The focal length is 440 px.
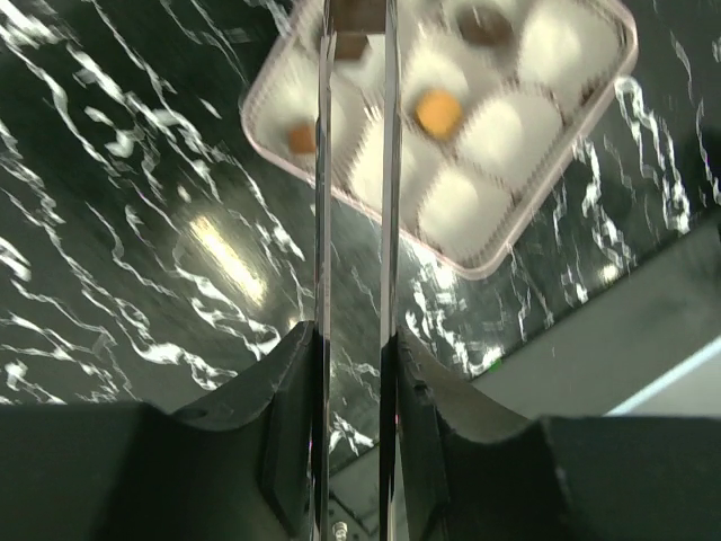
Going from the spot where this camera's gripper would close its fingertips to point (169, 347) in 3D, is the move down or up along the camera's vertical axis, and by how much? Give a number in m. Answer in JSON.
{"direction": "down", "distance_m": 0.036}

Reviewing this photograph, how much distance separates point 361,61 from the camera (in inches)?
10.71

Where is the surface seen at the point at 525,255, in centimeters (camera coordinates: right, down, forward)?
(13.3, -1.6, 35.7)

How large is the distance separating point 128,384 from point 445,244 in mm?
260

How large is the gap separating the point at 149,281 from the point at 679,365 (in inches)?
18.77

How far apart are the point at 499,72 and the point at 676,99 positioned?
168mm

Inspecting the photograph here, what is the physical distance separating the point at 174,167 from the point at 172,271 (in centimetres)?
7.3

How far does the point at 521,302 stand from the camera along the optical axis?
1.213 feet

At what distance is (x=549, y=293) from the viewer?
0.372 meters

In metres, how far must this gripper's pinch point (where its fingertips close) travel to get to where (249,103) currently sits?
0.167

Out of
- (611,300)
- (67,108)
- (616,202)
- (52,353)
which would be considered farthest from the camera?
(611,300)

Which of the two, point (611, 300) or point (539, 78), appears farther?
point (611, 300)

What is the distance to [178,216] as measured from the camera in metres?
0.301

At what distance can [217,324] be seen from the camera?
33.0 centimetres

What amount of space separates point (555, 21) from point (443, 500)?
30.9cm

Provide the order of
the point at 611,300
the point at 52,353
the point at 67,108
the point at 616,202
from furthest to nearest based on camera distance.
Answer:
the point at 611,300 → the point at 616,202 → the point at 52,353 → the point at 67,108

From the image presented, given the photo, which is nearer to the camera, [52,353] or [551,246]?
[52,353]

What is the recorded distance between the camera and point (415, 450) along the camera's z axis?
8.4 centimetres

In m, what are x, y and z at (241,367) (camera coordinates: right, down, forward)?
(-0.095, 0.073, 0.344)

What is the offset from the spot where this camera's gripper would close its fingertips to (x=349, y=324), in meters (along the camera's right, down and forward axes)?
(-0.008, 0.020, 0.199)

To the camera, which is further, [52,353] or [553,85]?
[52,353]

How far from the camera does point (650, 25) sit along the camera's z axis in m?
0.316

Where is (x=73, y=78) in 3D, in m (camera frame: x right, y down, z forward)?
(-0.177, -0.120, 0.266)

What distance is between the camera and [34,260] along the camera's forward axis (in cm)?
29.4

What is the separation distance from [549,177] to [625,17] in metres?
0.101

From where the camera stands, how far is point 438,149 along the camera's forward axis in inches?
11.36

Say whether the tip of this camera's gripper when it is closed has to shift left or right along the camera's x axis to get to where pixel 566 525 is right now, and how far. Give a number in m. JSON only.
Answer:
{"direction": "right", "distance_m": 0.017}
